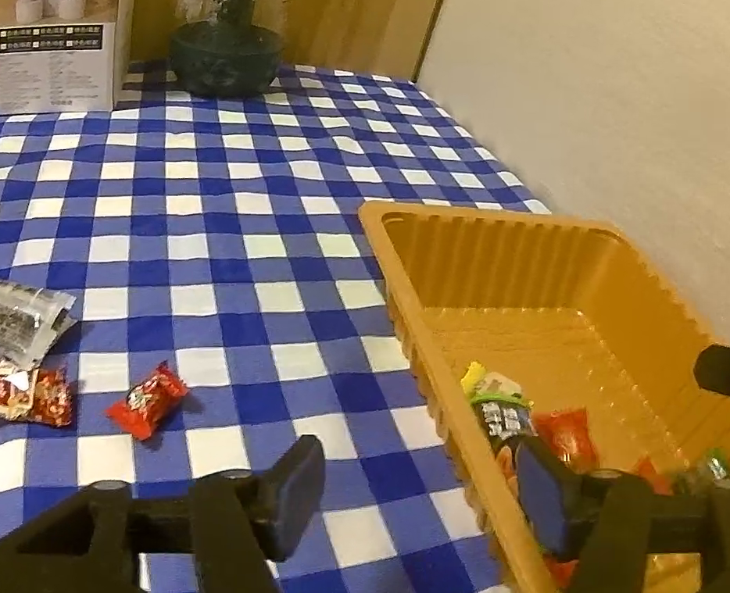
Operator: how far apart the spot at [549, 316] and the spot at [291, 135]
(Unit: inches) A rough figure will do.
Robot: My estimate is 12 in.
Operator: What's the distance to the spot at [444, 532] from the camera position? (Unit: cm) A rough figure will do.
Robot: It's about 26 cm away.
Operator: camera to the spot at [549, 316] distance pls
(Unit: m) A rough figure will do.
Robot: Around 0.41 m.
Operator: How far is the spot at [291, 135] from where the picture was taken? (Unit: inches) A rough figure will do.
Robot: The depth is 22 in.
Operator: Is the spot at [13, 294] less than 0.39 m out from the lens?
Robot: yes
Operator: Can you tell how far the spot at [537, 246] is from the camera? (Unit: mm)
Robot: It's roughly 393 mm from the lens.
